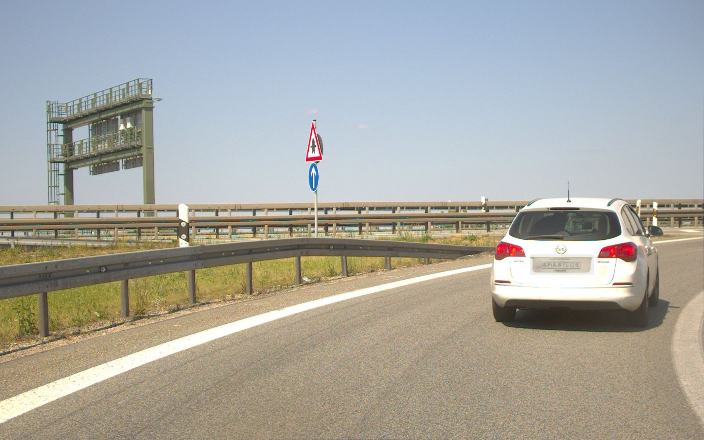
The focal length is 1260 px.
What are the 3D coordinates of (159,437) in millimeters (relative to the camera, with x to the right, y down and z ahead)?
(-1135, 1316, 7507)

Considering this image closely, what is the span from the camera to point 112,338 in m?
11.9

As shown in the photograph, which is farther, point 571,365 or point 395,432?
point 571,365

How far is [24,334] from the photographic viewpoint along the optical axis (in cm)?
1243

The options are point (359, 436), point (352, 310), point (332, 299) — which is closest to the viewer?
point (359, 436)

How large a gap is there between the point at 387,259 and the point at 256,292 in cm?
843

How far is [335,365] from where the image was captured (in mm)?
10771

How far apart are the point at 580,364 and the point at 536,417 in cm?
265

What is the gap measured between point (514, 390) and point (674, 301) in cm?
811

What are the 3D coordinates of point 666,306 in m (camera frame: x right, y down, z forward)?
(4.19, 1.19, 16.61)

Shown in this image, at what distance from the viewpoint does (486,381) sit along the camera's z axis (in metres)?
10.1

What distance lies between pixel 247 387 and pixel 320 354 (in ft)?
6.26

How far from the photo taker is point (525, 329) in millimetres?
13766

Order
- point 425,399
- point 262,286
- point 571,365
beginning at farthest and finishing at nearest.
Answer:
point 262,286 > point 571,365 > point 425,399

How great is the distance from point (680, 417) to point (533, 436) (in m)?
1.28

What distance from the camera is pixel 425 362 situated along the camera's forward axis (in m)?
11.0

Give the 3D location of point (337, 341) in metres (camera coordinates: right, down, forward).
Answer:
(-0.12, 1.22, 12.31)

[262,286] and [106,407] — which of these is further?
[262,286]

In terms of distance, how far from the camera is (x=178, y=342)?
11.8m

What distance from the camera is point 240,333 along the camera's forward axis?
12.7 metres

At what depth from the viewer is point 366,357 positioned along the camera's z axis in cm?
1133

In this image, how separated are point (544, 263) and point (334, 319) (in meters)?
2.45

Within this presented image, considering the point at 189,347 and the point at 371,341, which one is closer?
the point at 189,347
